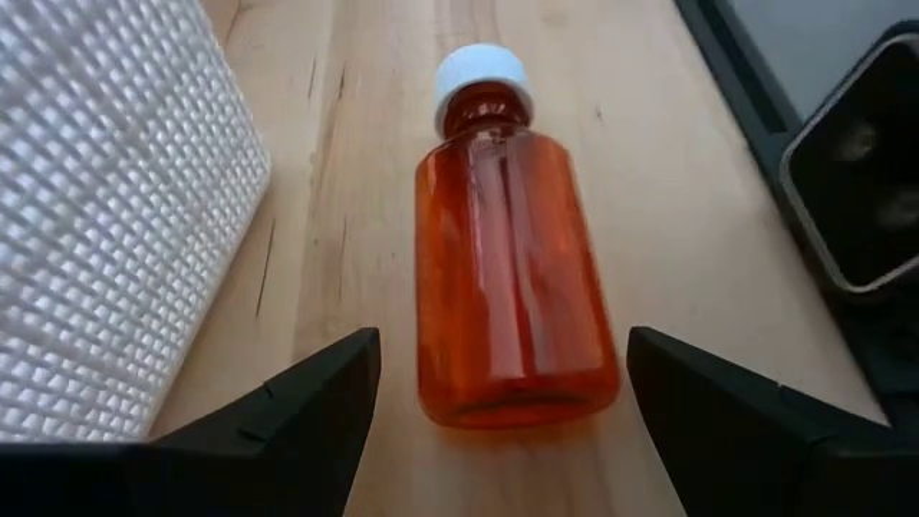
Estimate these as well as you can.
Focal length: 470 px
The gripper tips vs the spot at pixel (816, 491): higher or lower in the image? In the image, the gripper tips appear higher than the spot at pixel (816, 491).
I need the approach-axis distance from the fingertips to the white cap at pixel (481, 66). 40 millimeters in the pointing direction.
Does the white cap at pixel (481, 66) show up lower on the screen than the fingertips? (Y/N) N.
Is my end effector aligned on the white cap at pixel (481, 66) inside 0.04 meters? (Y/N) N.
